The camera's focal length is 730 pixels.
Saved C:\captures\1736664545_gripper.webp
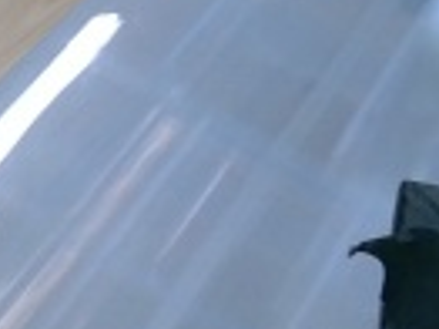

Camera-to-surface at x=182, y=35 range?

44.7 cm

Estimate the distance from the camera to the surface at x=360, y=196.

39.0 cm

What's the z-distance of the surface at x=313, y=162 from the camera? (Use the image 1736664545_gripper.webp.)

40.0 cm

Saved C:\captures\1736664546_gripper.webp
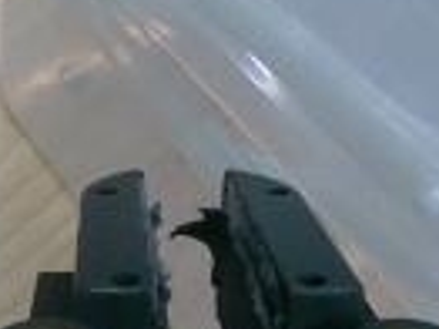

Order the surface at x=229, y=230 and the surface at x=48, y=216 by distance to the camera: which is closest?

the surface at x=229, y=230

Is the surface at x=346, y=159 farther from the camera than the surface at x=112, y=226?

yep

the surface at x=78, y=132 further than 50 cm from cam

nope

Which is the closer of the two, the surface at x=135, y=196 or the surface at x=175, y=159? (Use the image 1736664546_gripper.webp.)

the surface at x=135, y=196

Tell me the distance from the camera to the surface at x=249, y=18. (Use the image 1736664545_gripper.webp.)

46.2 cm

